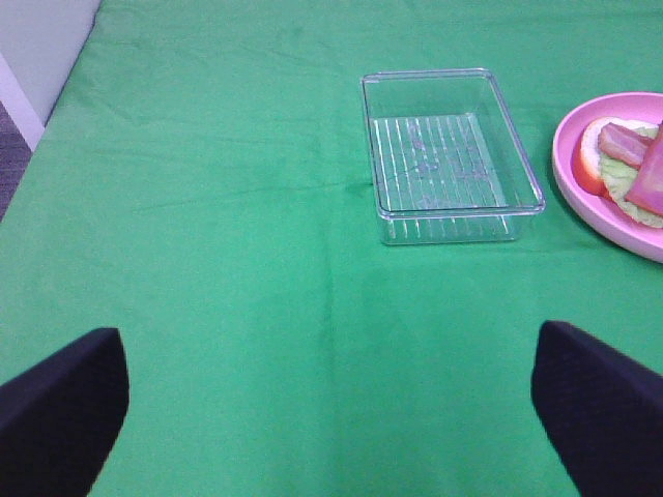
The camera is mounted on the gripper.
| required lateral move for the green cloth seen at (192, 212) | left |
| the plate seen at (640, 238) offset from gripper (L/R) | right 253mm |
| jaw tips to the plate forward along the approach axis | 278mm |
